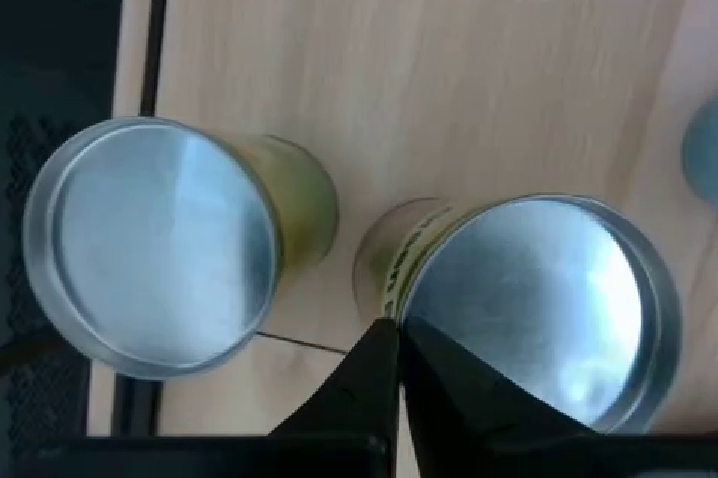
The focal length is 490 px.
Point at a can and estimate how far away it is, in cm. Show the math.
Pixel: (179, 214)
Endpoints: (155, 378), (194, 130)
Size in the image = √((194 - 155)² + (378 - 130)²) = 251 px
True size ≈ 6.5 cm
Distance = focal length × true size / size in the image = 490 × 6.5 / 251 = 12.7 cm
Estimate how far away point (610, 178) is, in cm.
24.3
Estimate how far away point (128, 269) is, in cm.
12.5
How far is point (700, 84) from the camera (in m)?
0.231
